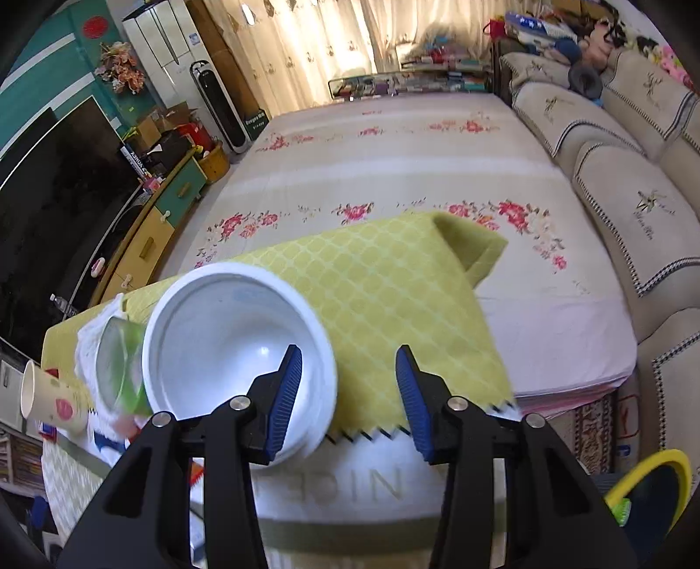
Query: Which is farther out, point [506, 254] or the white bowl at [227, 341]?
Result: Point [506, 254] is further away.
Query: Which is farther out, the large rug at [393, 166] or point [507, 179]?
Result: The large rug at [393, 166] is further away.
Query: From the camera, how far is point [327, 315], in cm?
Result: Maybe 15 centimeters.
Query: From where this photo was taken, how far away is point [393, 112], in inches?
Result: Somewhere near 56 inches.
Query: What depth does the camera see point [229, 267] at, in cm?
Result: Around 11 centimeters.
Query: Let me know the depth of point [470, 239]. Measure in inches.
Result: Looks like 8 inches.
